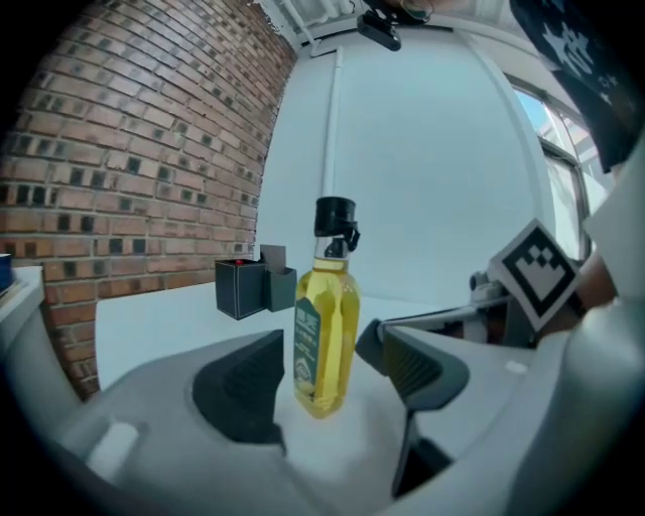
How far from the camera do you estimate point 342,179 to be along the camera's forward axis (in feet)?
1.853

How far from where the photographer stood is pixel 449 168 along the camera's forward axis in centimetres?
42.0

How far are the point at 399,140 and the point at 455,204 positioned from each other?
321mm

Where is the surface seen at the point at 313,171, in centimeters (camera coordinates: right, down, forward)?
(-6.5, -35.7, 59.8)

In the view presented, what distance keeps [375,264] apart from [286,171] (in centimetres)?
57.5

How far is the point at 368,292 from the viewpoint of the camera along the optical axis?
0.537 metres

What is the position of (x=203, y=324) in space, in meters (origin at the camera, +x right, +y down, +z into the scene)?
(-0.244, 0.133, 0.229)

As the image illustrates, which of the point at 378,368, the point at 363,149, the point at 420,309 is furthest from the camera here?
the point at 363,149

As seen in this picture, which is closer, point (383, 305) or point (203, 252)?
point (383, 305)

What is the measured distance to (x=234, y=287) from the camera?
0.874 ft

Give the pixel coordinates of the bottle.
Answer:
(326,339)

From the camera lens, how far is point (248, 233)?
68.3 centimetres

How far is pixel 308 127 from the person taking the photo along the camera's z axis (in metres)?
0.609

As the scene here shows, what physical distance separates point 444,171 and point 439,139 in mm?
147

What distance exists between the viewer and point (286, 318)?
0.314 meters

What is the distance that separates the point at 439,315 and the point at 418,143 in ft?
2.117

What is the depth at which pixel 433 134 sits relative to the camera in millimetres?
428

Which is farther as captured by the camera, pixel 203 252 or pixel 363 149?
pixel 363 149
